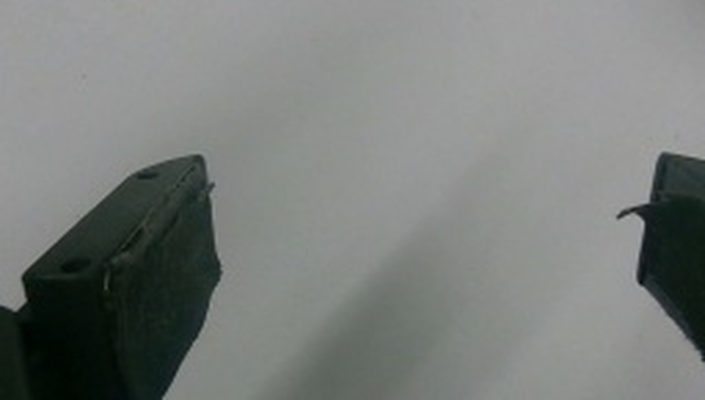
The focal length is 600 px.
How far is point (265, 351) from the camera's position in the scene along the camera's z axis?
0.487ft

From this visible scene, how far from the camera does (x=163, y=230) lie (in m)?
0.08

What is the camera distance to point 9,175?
0.16m

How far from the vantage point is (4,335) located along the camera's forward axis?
6.9 centimetres

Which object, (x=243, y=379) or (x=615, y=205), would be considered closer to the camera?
(x=243, y=379)

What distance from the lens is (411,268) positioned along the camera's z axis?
0.16m

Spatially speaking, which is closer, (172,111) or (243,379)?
(243,379)

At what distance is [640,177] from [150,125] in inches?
5.51

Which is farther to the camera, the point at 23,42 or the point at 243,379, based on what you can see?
the point at 23,42

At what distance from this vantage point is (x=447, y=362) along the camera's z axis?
0.494 ft

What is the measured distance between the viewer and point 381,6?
0.18 meters

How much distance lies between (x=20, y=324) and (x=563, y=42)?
166 mm

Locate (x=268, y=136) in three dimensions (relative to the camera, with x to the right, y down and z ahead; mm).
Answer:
(-23, -17, 167)

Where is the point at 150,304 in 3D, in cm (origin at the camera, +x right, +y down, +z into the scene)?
(-2.6, 1.4, 7.9)

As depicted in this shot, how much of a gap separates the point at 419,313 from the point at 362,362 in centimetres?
1.9

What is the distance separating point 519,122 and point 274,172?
7.3 centimetres

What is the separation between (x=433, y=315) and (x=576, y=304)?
40 millimetres

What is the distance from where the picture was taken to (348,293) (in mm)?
154

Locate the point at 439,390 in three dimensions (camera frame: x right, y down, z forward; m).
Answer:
(0.022, 0.048, 0.148)

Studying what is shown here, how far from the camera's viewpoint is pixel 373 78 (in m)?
0.17

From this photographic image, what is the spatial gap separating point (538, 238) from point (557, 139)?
3.2 centimetres
